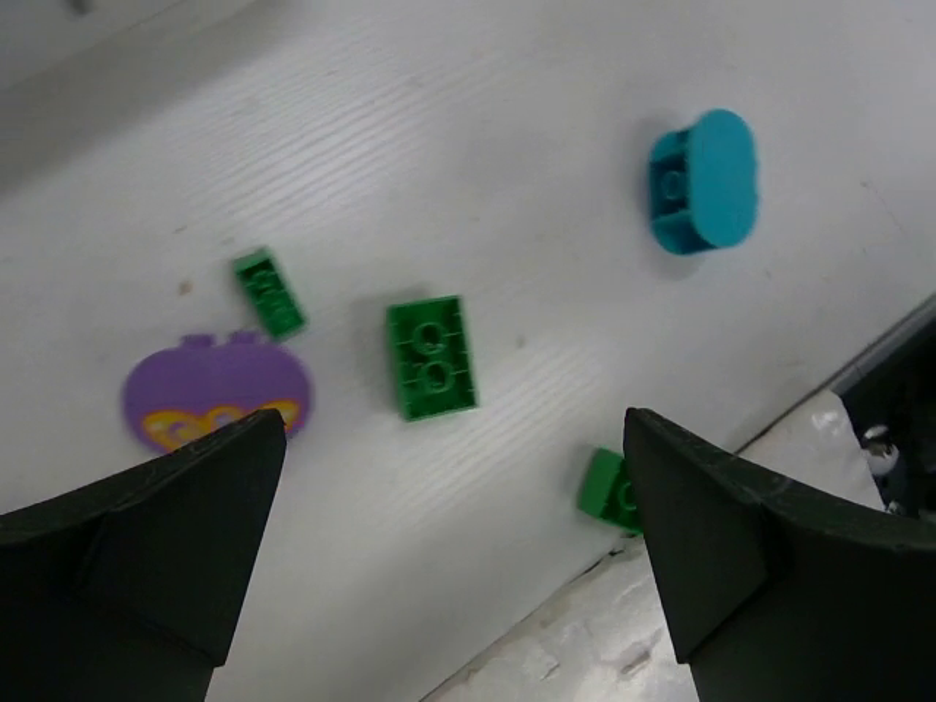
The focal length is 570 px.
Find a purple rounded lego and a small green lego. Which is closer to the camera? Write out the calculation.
Purple rounded lego: pixel (186, 391), depth ~ 19.6 cm
Small green lego: pixel (427, 332), depth ~ 23.6 cm
Compare the depths: 19.6 < 23.6
Closer to the camera: purple rounded lego
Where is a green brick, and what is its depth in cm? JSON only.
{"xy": [606, 497], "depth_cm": 25.9}
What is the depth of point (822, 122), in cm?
31.8
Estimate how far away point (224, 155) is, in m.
0.225
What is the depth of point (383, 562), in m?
0.251
